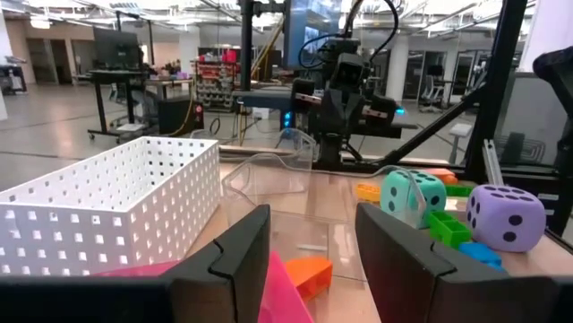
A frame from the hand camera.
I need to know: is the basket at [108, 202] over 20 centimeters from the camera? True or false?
True

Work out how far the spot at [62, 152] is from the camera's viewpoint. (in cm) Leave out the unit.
342.4

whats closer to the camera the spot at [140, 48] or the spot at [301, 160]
spot at [301, 160]

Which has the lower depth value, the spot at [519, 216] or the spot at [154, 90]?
spot at [519, 216]

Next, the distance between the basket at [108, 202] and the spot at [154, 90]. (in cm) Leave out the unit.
458.5

